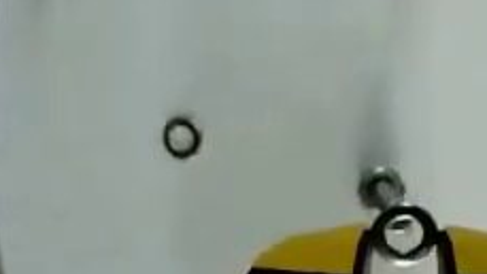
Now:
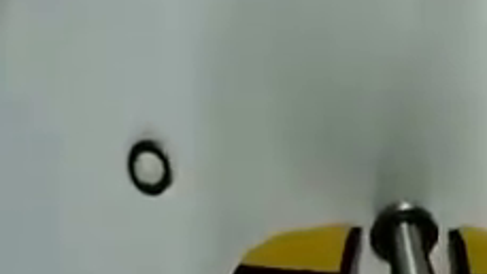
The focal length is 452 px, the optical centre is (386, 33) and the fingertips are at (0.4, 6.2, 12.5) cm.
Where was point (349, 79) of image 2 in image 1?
[337, 80]
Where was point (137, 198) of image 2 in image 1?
[168, 162]
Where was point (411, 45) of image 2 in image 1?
[382, 56]
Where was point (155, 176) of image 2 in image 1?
[186, 143]
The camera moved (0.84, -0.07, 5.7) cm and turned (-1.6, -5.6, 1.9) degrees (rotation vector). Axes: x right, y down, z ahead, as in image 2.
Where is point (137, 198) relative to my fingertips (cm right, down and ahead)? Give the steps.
Same point in image 1: (168, 162)
Lens distortion: too large to triangulate
Estimated depth ≈ 13.1 cm
Right of the camera ≈ -8.6 cm
Down from the camera ≈ 5.7 cm
From the fingertips = (right, down, depth) − fingertips = (-8.6, 5.7, 13.1) − (0.4, 6.2, 12.5) = (-9.0, -0.5, 0.6) cm
Between the fingers? no
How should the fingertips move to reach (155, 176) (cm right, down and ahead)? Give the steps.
Same point in image 1: (186, 143)
Lens distortion: too large to triangulate
Estimated depth ≈ 13.3 cm
Right of the camera ≈ -7.8 cm
Down from the camera ≈ 4.8 cm
From the fingertips = (right, down, depth) − fingertips = (-7.8, 4.8, 13.3) − (0.4, 6.2, 12.5) = (-8.2, -1.4, 0.8) cm
Between the fingers? no
